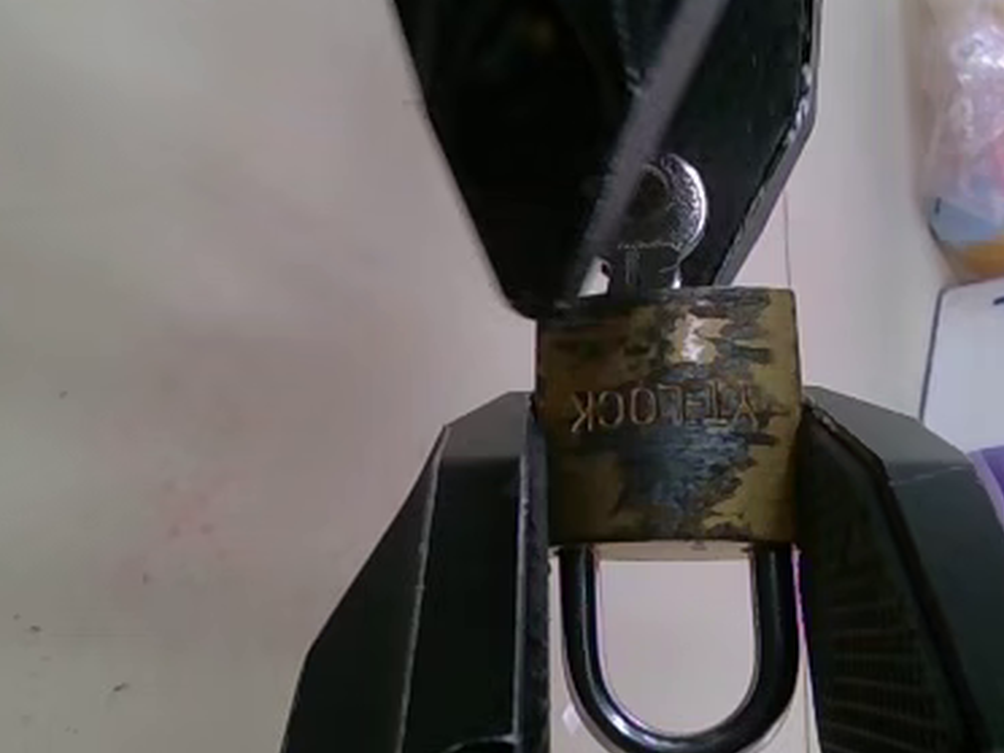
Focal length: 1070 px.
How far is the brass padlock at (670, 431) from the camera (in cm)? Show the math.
Physical span ≈ 2.2 cm
Opposite edges: (661, 293), (678, 552)
Apparent span = √((678 - 661)² + (552 - 293)²) = 260 px
Depth = focal length · physical span / apparent span = 1070 · 2.2 / 260 = 9.1 cm
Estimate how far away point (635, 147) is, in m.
0.09
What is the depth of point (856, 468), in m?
0.08
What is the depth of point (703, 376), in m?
0.09
